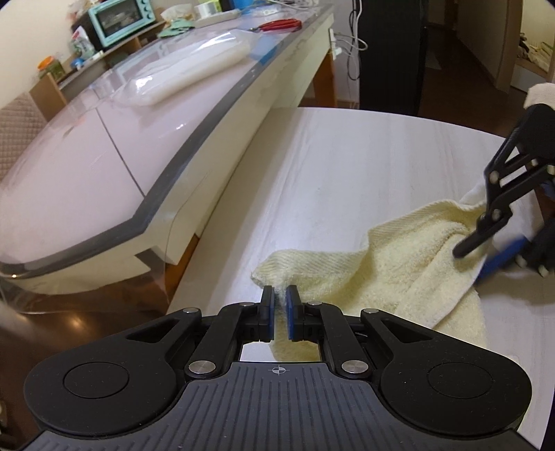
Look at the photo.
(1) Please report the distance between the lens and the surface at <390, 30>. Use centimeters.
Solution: In this image, the depth of the surface at <390, 30> is roughly 67.8 cm.
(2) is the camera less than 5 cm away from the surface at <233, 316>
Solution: No.
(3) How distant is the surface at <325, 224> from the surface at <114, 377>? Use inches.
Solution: A string stretched from the surface at <114, 377> to the surface at <325, 224> would measure 8.4 in.
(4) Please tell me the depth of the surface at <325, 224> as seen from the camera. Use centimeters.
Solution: From where the picture was taken, the surface at <325, 224> is about 24.0 cm away.
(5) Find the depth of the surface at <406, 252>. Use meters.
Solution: The distance from the camera to the surface at <406, 252> is 0.185 m.
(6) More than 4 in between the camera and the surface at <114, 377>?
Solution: No.
